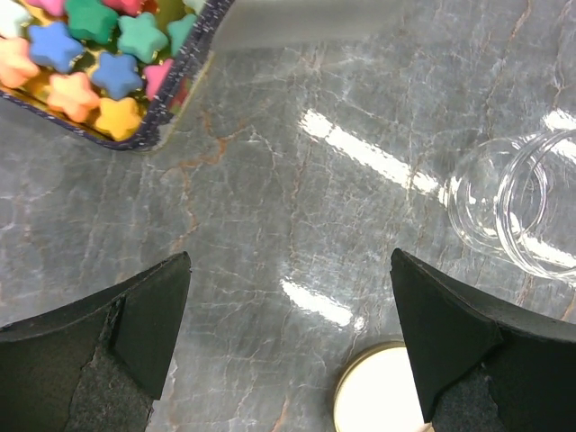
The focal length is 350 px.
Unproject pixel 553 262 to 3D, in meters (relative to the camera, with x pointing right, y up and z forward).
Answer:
(0.191, -0.033, 0.255)

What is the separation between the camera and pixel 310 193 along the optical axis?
21.9cm

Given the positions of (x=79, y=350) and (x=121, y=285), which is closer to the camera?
(x=79, y=350)

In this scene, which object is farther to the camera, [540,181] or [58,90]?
[540,181]

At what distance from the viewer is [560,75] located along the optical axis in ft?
0.78

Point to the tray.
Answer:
[184,85]

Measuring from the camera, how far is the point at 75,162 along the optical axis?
0.19 metres

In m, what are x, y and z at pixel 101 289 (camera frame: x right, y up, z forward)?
(-0.113, -0.042, 0.205)

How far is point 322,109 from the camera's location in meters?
0.21

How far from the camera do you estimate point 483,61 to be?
0.23 meters

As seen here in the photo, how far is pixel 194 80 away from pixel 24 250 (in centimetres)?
13.5

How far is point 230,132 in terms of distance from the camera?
0.21 meters

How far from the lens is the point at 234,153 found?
0.21 meters

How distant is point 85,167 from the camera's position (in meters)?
0.20

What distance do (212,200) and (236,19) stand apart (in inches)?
4.10

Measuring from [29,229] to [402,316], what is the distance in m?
0.20

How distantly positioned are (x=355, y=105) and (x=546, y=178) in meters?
0.15

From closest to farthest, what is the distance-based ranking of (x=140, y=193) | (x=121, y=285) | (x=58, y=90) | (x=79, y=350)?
(x=79, y=350) → (x=121, y=285) → (x=58, y=90) → (x=140, y=193)
